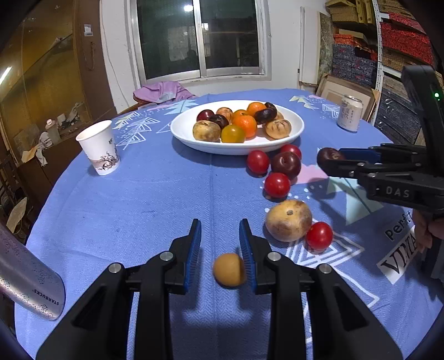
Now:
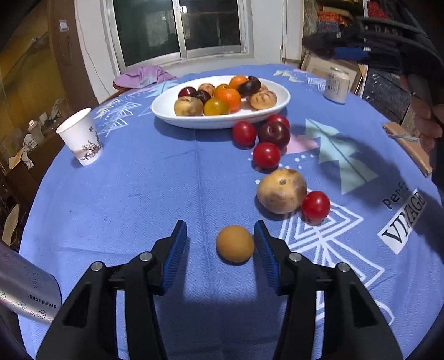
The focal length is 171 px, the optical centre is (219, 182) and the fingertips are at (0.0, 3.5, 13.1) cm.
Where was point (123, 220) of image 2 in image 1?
[135, 234]
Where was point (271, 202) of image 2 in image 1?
[278, 230]
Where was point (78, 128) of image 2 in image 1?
[98, 139]
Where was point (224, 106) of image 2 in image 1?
[240, 133]
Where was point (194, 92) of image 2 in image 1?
[213, 116]
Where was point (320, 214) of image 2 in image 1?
[323, 244]
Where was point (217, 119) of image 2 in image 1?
[233, 146]
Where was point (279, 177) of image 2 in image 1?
[286, 208]
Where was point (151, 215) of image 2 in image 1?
[162, 233]
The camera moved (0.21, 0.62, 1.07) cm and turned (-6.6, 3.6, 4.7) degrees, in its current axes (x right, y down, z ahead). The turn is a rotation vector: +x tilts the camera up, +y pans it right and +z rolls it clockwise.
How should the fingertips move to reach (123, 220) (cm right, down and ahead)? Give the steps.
Same point in image 1: (135, 234)
Lens distortion: too large to triangulate
Estimated depth ≈ 15.5 cm
Right of the camera ≈ -10.1 cm
Down from the camera ≈ 4.0 cm
Offset = (right, down, depth) - fingertips = (-10.1, 4.0, 15.5) - (0.0, 3.5, 13.1) = (-10.1, 0.5, 2.4) cm
Would closing now pinch that exact spot? no
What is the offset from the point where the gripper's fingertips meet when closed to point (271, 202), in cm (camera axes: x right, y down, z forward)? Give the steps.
Same point in image 1: (278, 230)
Lens distortion: small
Without the rotation = (278, 230) rotated by (6.6, -3.6, -4.7) degrees = (268, 204)
Disparity in x = 268 - 271 = -3 px, too small to triangulate
Estimated depth ≈ 13.3 cm
Right of the camera ≈ 4.2 cm
Down from the camera ≈ 1.6 cm
Offset = (right, down, depth) - fingertips = (4.2, 1.6, 13.3) - (0.0, 3.5, 13.1) = (4.2, -1.9, 0.2) cm
Would closing now pinch that exact spot? maybe
